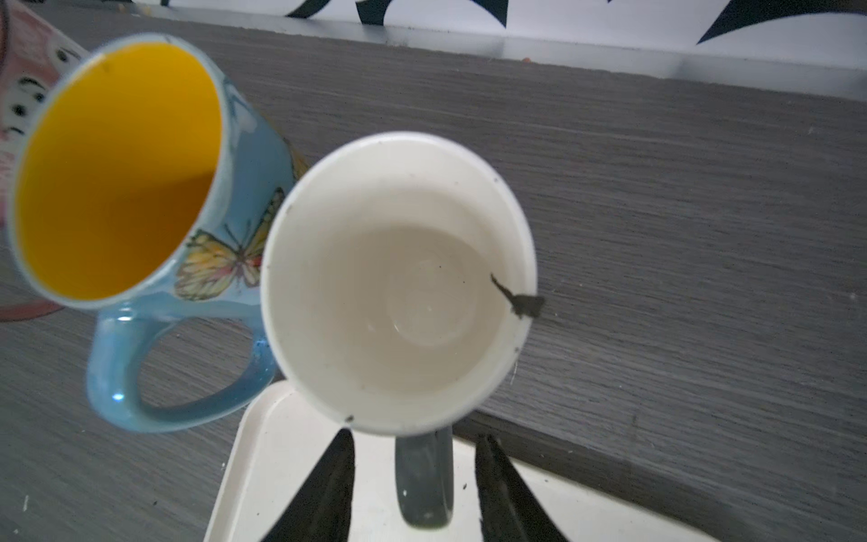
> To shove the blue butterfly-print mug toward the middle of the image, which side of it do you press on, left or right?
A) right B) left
B
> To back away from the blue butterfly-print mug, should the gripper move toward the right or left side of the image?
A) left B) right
B
